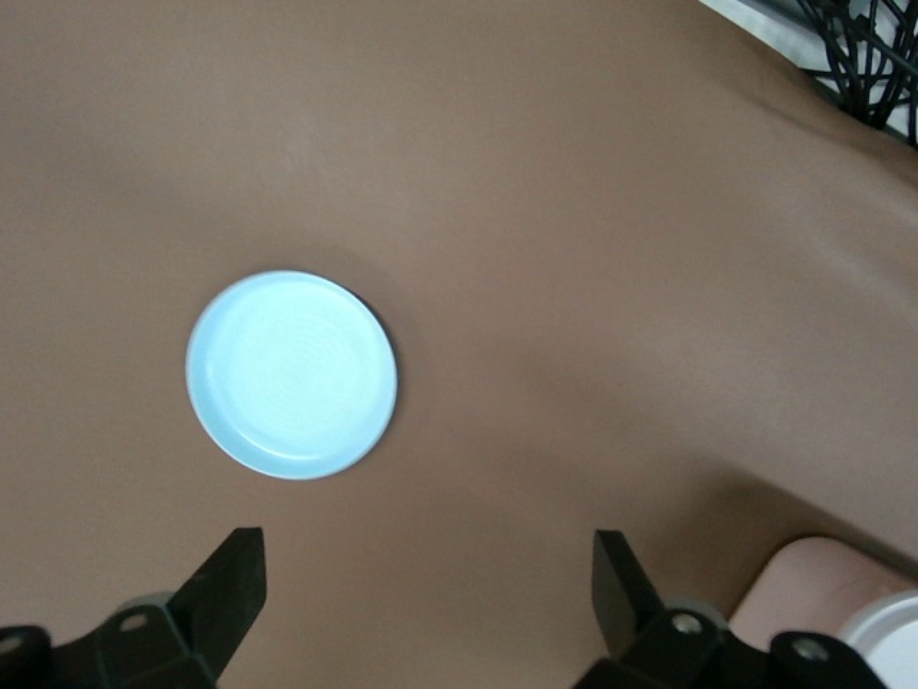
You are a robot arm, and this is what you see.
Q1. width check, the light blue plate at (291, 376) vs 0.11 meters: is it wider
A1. yes

